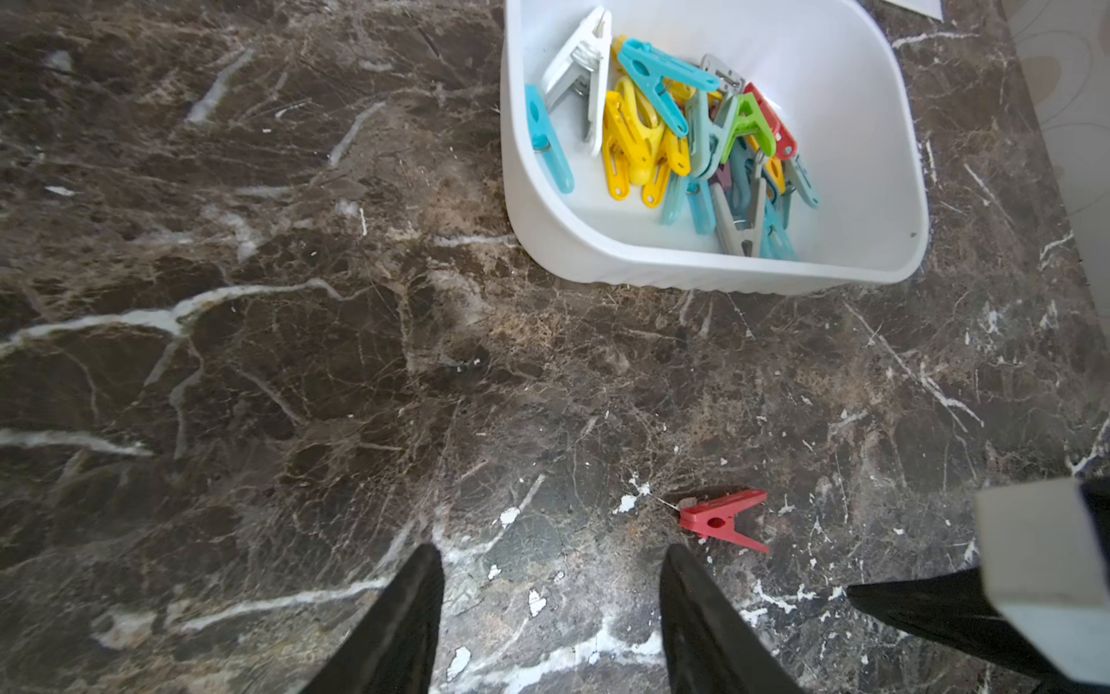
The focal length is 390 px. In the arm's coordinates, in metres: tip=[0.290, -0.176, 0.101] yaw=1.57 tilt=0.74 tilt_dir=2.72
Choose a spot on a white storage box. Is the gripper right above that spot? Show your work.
White storage box: at (811, 49)
Where the gripper would land: (481, 502)
Offset right in the image ≈ 0.194 m
Offset up in the image ≈ 0.250 m
Image right, in the arm's axes = (cos(yaw), sin(yaw)) = (cos(1.57), sin(1.57)) = (0.001, 1.000)
Image up, in the arm's axes = (-sin(yaw), cos(yaw)) = (-1.000, 0.001)
Move = offset right × image right + offset up × image up = 0.194 × (0.001, 1.000) + 0.250 × (-1.000, 0.001) = (-0.250, 0.194) m
Goal = tip + move = (0.290, -0.176) + (-0.250, 0.194) = (0.040, 0.018) m
Length of the move = √((-0.250)² + 0.194²) = 0.316 m
Lined up (within 0.02 m)? 0.316 ≥ 0.02, so no
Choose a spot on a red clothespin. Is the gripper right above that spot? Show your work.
Red clothespin: at (707, 519)
Where the gripper would land: (481, 502)
Offset right in the image ≈ 0.117 m
Offset up in the image ≈ -0.013 m
Image right, in the arm's axes = (cos(yaw), sin(yaw)) = (cos(1.57), sin(1.57)) = (0.001, 1.000)
Image up, in the arm's axes = (-sin(yaw), cos(yaw)) = (-1.000, 0.001)
Move = offset right × image right + offset up × image up = 0.117 × (0.001, 1.000) + (-0.013) × (-1.000, 0.001) = (0.013, 0.117) m
Goal = tip + move = (0.290, -0.176) + (0.013, 0.117) = (0.303, -0.059) m
Length of the move = √(0.013² + 0.117²) = 0.118 m
Lined up (within 0.02 m)? 0.118 ≥ 0.02, so no
